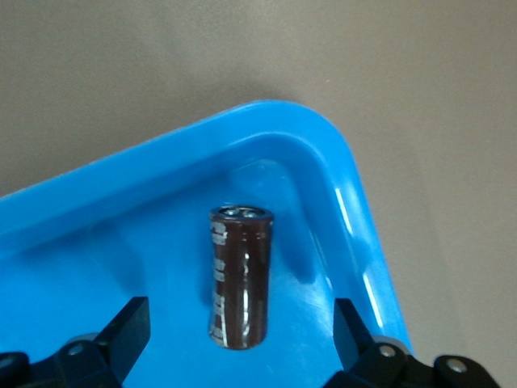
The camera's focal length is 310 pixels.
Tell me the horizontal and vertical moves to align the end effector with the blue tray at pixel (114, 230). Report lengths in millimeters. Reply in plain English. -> To center the blue tray at pixel (114, 230) on the tool axis, the gripper moves 61 millimetres left and 47 millimetres up.
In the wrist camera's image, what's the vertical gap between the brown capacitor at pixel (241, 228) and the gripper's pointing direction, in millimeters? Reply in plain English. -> In the gripper's frame, the brown capacitor at pixel (241, 228) sits relative to its pointing line, up or down, at 52 millimetres up.
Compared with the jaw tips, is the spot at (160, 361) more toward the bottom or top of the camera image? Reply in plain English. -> The spot at (160, 361) is closer to the bottom edge than the jaw tips.
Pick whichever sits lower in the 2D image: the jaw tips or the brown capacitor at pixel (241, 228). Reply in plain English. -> In the 2D image, the jaw tips appear lower than the brown capacitor at pixel (241, 228).
